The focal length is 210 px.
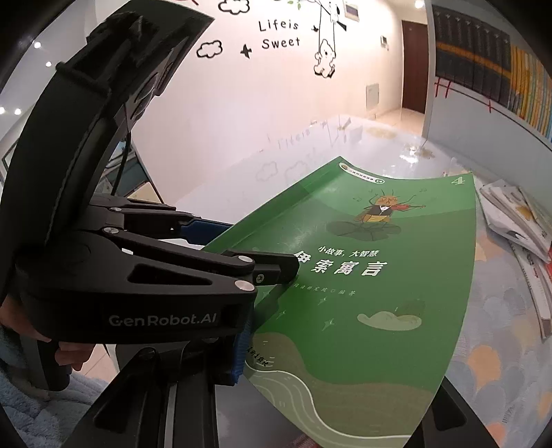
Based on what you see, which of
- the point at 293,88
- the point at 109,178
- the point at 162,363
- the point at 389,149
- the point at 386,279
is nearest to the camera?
the point at 162,363

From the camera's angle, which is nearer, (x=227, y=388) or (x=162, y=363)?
(x=162, y=363)

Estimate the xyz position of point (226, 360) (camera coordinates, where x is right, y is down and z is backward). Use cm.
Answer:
(-2.0, 4.4, -6.9)

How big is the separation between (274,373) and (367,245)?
0.097 meters

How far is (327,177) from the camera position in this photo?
0.709ft

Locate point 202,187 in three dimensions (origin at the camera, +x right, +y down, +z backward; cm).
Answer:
(-13.4, -9.7, -34.8)

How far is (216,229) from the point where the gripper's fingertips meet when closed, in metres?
0.070

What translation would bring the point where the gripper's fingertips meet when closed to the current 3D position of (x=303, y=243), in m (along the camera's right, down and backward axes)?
(0.017, -0.036, -0.026)

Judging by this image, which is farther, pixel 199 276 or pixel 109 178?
pixel 109 178

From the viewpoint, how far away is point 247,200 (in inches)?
11.77

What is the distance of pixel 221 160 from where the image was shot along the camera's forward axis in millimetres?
1262

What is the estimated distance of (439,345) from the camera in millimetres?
63

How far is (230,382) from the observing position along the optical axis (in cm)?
6.4

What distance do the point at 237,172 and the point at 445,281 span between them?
0.355 metres

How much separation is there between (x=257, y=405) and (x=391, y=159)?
42.8 centimetres

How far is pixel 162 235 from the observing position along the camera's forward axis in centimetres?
12.7

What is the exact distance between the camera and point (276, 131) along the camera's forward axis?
145.3cm

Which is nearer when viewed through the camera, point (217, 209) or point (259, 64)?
point (217, 209)

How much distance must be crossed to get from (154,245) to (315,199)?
156 millimetres

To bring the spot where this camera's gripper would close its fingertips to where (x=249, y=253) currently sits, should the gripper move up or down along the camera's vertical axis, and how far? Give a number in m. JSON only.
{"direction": "up", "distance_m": 0.031}

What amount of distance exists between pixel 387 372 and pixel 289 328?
0.178 feet

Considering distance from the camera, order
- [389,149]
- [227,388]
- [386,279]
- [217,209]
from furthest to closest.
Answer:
1. [389,149]
2. [217,209]
3. [227,388]
4. [386,279]

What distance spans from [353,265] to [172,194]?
126.9cm

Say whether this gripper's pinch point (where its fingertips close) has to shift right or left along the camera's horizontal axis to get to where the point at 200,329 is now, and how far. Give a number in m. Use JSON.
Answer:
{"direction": "left", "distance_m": 0.026}

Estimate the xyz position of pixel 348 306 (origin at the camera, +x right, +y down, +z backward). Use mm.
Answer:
(35, 32, -100)

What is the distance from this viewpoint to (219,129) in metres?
1.133

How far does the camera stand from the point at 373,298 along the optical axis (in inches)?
3.80
